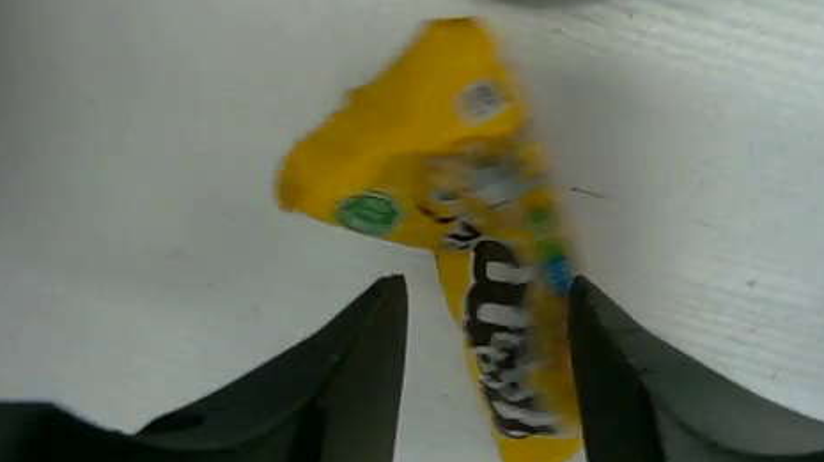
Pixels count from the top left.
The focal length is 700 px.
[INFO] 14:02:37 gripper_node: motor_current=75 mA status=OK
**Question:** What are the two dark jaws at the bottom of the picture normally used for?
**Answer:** They are normally used for gripping and picking up objects.

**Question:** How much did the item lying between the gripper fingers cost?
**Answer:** I can't tell its price from the photo.

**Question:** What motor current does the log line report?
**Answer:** The log line reports a motor current of 75 mA.

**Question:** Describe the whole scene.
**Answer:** A crumpled yellow wrapper with dark and white lettering and a green oval mark lies on a pale surface. Two dark gripper fingers reach in from the bottom, one on each side of the wrapper's lower part. Part of a dark object is just visible at the top edge.

**Question:** In this picture, how far from the camera is the blurred yellow packet at (443, 176)?
**Answer:** Approx. 13.8 centimeters

**Question:** how far left-right is the blurred yellow packet at (443, 176) relative to the hand
**Answer:** Left by 0.8 centimeters

